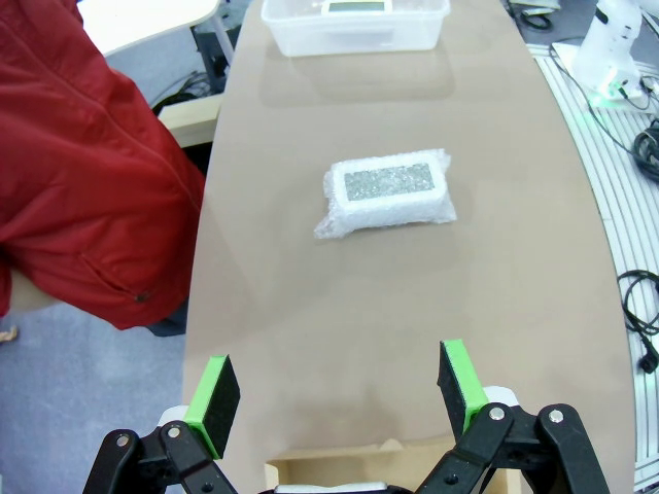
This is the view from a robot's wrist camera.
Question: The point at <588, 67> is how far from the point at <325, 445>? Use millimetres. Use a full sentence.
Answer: A straight line from the point at <325, 445> to the point at <588, 67> would be 968 mm long.

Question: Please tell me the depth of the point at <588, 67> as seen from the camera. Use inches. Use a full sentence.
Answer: The distance from the camera to the point at <588, 67> is 26.7 in.

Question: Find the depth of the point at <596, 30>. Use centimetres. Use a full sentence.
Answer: Seen from the camera, the point at <596, 30> lies at a depth of 58.5 cm.

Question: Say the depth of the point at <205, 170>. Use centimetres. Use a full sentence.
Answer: The camera is separated from the point at <205, 170> by 157.5 cm.

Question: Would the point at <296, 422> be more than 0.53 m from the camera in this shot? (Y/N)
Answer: N.

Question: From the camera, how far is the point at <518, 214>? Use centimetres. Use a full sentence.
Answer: Looking through the camera, the point at <518, 214> is about 47.6 cm away.

